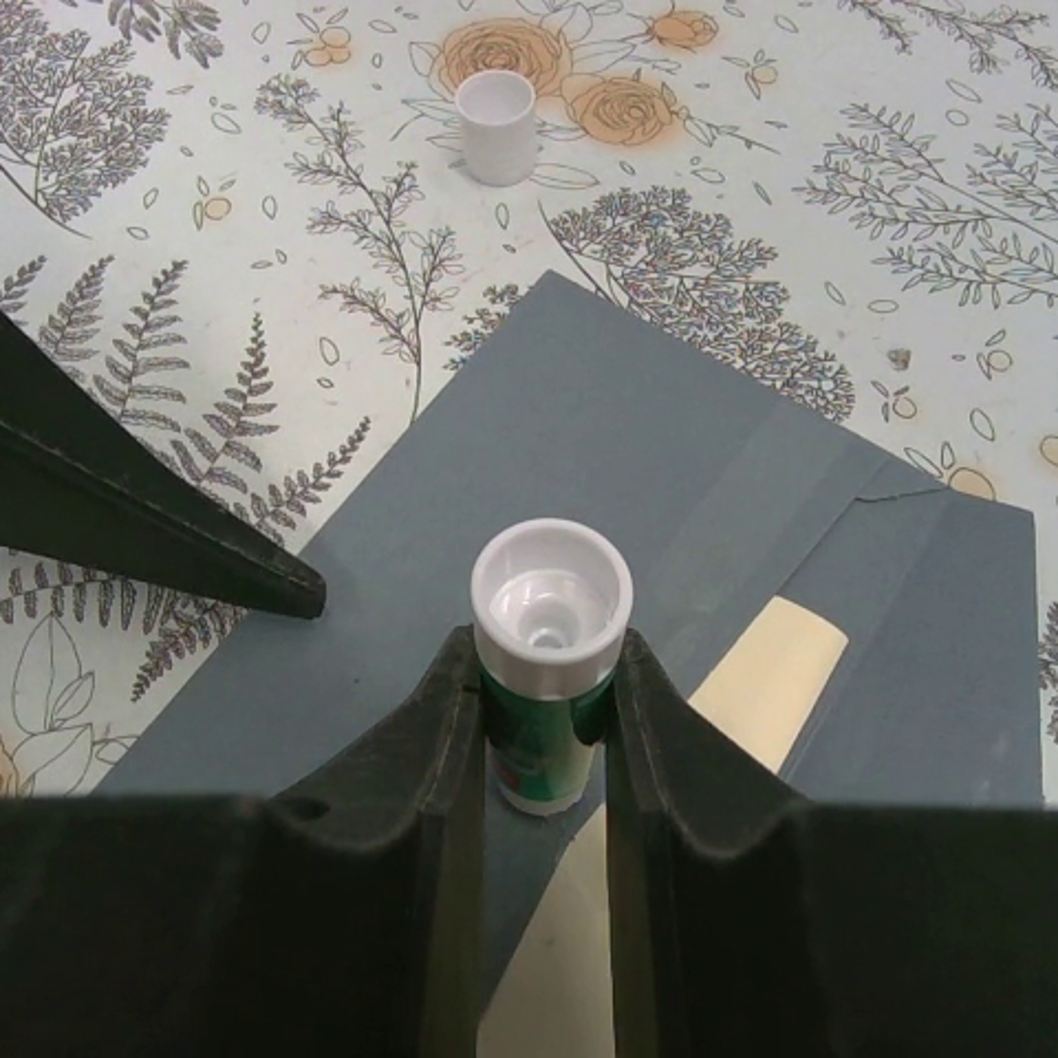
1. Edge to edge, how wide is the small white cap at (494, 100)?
0.7 inches
